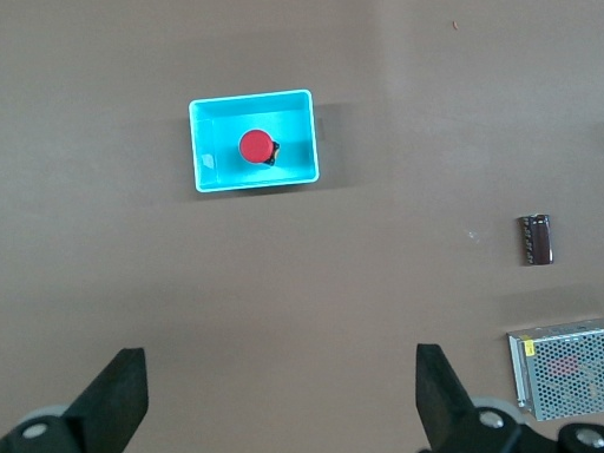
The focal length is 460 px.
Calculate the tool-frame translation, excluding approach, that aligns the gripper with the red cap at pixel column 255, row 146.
Shift 5.6 centimeters left and 7.3 centimeters up.
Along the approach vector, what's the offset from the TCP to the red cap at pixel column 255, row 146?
36.6 centimeters.
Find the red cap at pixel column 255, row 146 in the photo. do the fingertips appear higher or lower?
The fingertips are lower in the photo.
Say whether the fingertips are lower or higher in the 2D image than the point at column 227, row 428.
In the 2D image, the fingertips appear higher than the point at column 227, row 428.
